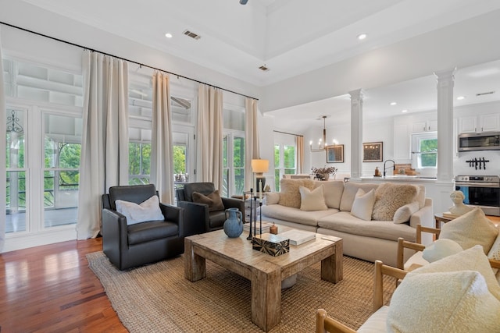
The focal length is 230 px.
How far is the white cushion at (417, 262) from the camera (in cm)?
185.9
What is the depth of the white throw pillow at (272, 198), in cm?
433.6
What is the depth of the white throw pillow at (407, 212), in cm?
278.1
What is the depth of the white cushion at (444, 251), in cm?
134.8
